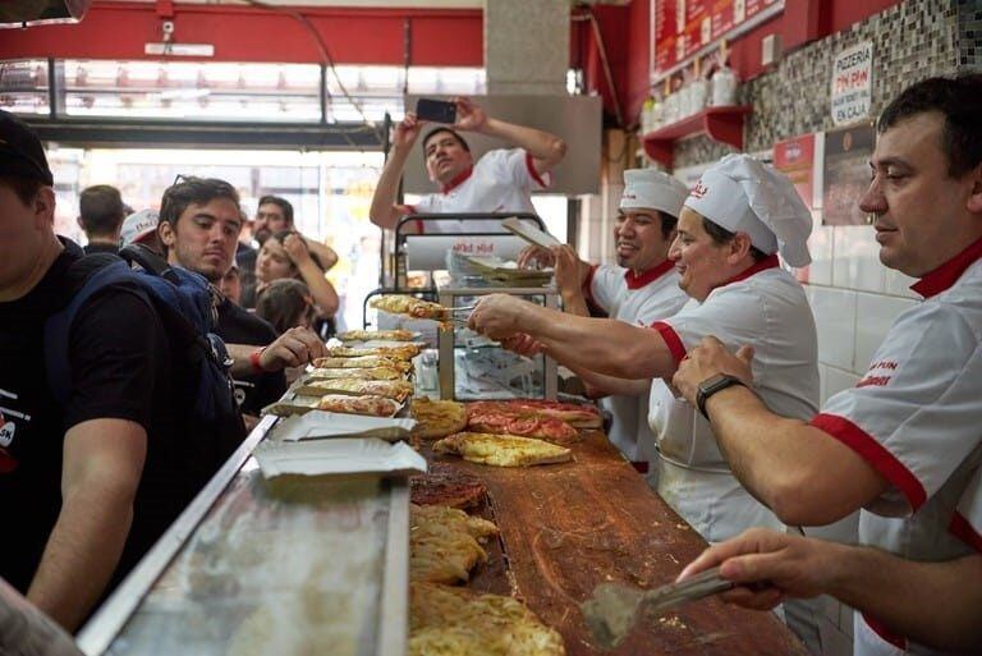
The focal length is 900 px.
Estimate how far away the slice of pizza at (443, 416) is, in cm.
295.7
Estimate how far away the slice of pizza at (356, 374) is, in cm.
240.0
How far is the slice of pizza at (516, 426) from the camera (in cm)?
290.4
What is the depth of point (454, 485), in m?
2.279
